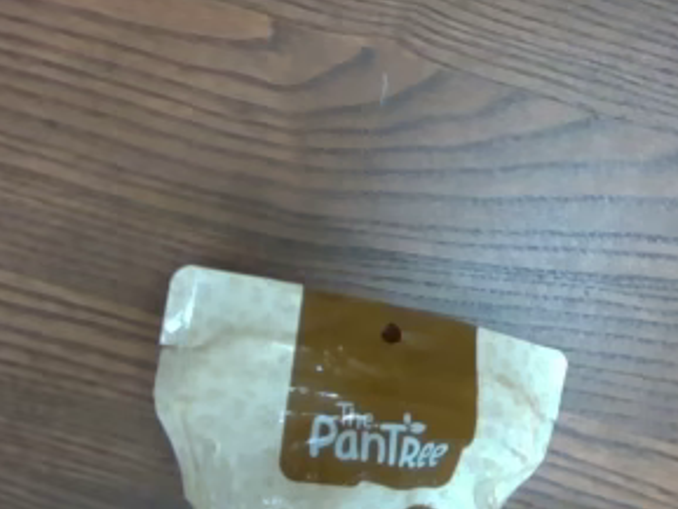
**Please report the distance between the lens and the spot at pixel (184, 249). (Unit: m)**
Approximately 0.305 m

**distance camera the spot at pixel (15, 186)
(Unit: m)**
Approximately 0.309 m

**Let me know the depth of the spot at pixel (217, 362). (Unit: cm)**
Approximately 25.0 cm

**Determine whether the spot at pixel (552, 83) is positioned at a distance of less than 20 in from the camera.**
Yes

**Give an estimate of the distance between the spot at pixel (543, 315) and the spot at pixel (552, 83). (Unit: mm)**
Approximately 92 mm

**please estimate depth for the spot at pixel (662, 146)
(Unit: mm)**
Approximately 298 mm

